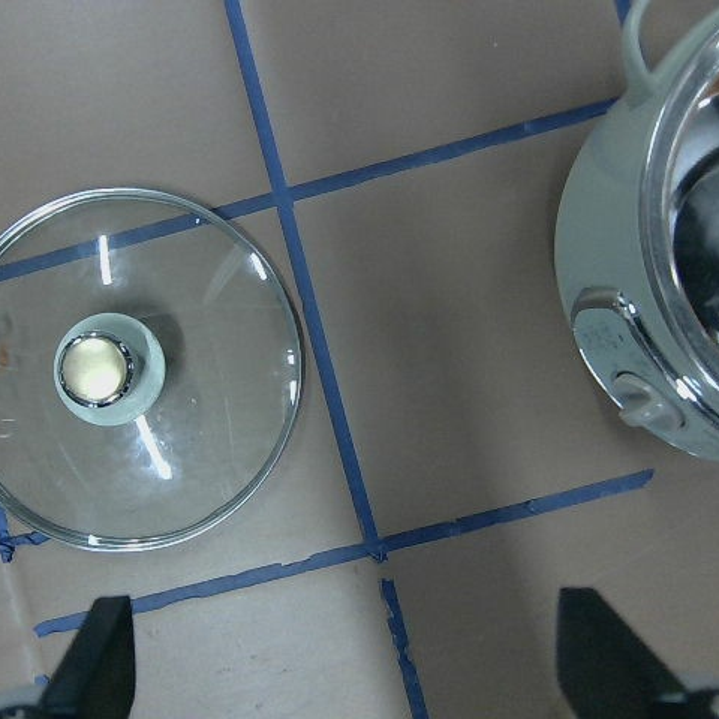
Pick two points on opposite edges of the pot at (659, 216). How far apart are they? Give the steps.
True size ≈ 19.1 cm
Opposite edges: (658, 65), (658, 436)
Size in the image = 436 - 65 = 371 px
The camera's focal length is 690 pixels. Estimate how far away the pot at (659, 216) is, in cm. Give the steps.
Depth = focal length · true size / size in the image = 690 · 19.1 / 371 = 35.5 cm
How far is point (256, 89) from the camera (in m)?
0.458
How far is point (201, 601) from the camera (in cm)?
45.7
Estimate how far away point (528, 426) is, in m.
0.445
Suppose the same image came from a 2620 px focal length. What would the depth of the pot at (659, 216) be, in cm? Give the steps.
Depth = focal length · true size / size in the image = 2620 · 19.1 / 371 = 134.9 cm
